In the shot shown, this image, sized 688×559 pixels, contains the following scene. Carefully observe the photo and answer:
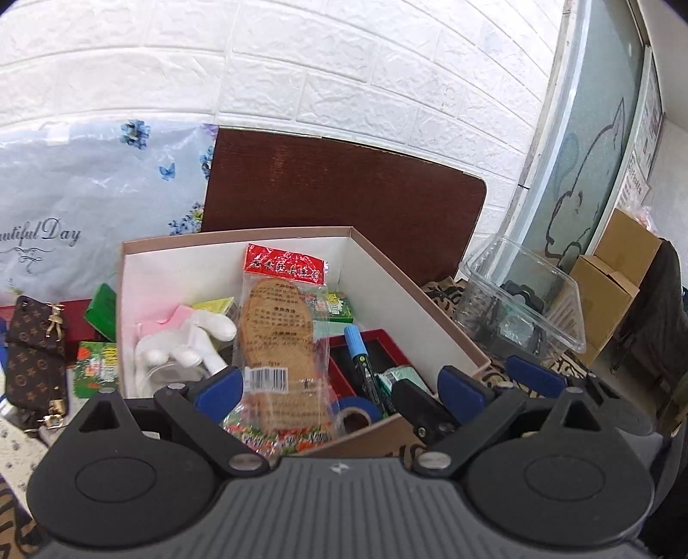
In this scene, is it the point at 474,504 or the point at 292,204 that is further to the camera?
the point at 292,204

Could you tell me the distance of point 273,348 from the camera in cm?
29.0

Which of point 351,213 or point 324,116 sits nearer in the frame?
point 324,116

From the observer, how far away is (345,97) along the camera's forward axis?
14.70 inches

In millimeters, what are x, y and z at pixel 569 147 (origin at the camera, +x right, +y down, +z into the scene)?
(666, -413, 671)

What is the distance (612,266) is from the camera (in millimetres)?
1130

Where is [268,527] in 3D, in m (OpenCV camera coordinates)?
(-0.011, 0.039, 0.041)

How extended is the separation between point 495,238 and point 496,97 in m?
0.29

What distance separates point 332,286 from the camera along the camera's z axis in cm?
47.7

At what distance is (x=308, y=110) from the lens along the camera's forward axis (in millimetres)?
362

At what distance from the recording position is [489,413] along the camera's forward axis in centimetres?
7.7

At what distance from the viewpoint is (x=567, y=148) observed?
0.67 m

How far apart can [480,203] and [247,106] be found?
452 mm

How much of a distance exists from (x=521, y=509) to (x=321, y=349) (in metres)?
0.27

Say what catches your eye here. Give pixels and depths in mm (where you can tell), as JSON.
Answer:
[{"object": "red tray", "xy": [387, 344], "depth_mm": 393}, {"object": "cardboard box", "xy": [398, 308], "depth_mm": 379}, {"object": "clear plastic container", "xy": [524, 296]}, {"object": "brown monogram phone case", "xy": [36, 357]}, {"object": "blue-capped marker", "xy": [361, 361], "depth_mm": 329}]

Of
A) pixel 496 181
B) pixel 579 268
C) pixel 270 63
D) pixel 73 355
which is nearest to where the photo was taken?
pixel 73 355

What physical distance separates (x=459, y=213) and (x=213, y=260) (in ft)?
1.40

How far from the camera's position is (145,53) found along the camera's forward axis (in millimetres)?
223
